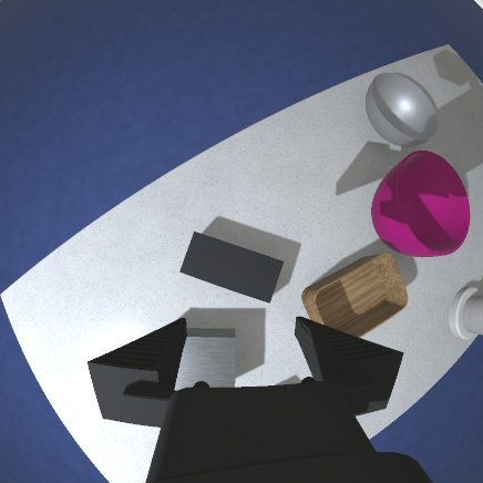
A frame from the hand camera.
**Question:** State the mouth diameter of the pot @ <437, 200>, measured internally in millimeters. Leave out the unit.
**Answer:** 128

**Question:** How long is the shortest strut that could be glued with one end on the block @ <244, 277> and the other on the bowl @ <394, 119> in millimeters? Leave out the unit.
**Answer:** 243

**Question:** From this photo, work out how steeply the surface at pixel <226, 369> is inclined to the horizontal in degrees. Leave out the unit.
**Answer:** 0

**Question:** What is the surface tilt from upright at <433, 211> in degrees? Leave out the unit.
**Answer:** 15

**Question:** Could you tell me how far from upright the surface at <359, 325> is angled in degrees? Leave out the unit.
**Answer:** 2

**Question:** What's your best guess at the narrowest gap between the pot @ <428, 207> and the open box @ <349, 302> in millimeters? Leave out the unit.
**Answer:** 20

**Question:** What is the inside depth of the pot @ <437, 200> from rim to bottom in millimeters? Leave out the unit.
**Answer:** 86

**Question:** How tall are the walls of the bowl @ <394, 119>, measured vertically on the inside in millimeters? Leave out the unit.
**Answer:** 64

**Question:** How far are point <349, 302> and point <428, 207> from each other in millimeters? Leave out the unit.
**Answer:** 201

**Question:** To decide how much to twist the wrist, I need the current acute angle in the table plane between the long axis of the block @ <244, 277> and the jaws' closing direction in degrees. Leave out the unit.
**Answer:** 19

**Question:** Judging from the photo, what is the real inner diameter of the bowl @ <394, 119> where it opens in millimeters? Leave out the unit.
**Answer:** 124

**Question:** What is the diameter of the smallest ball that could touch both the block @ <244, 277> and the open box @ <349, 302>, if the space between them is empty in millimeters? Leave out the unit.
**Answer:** 42

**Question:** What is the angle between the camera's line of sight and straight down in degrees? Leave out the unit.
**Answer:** 8

